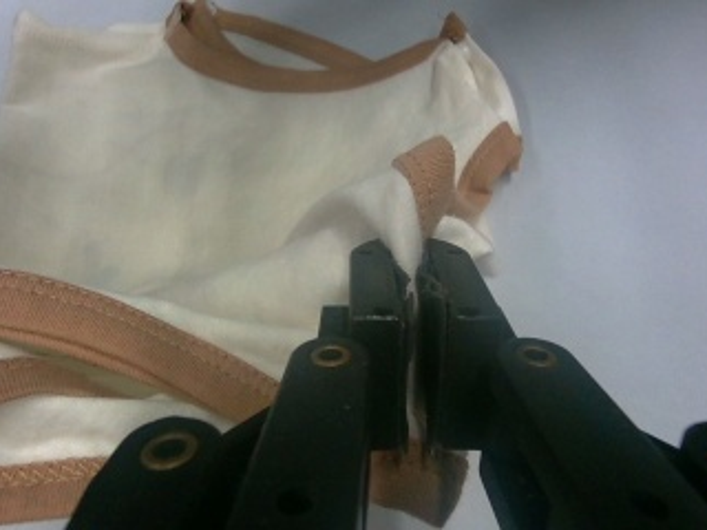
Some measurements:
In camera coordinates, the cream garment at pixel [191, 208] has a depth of 19.8 centimeters.
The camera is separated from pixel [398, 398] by 8.1 centimeters.
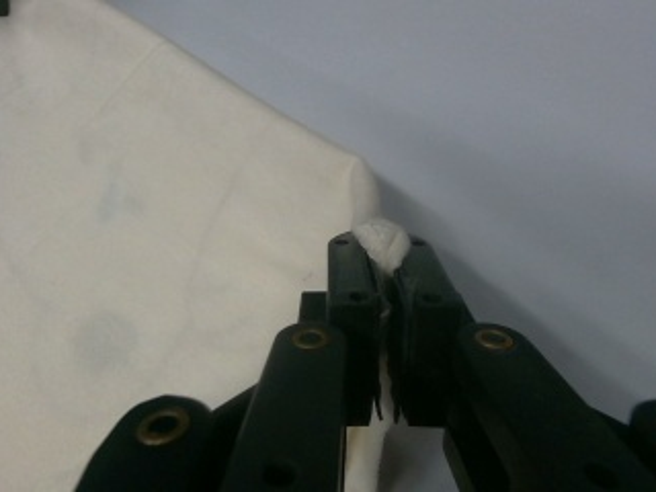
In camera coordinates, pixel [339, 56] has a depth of 17.4 centimeters.
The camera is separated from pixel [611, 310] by 11.0 centimeters.
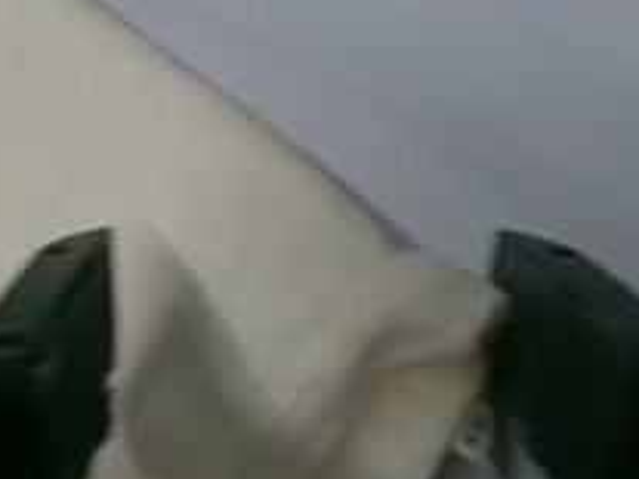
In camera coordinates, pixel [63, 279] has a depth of 8.2 centimeters.
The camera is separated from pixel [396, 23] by 14.1 centimeters.
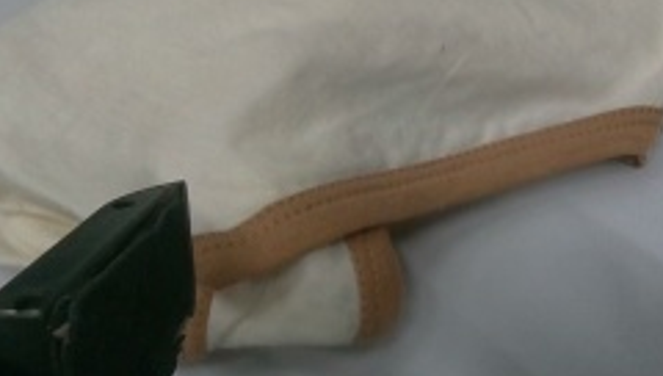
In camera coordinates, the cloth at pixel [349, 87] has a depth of 13.7 centimeters.
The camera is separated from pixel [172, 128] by 12.0 centimeters.
